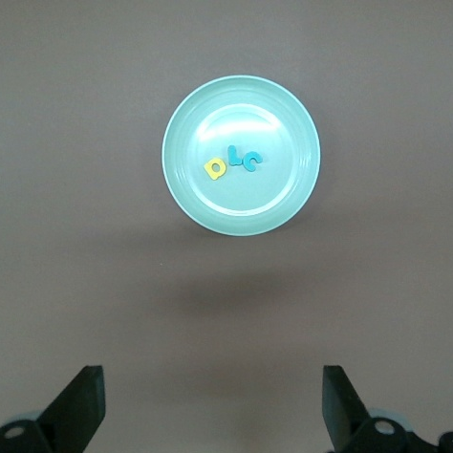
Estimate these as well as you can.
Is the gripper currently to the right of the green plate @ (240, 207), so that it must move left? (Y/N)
N.
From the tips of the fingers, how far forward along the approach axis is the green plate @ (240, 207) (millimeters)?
337 millimeters.
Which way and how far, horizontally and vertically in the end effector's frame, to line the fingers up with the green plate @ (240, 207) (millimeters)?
13 millimeters right, 67 millimeters up.
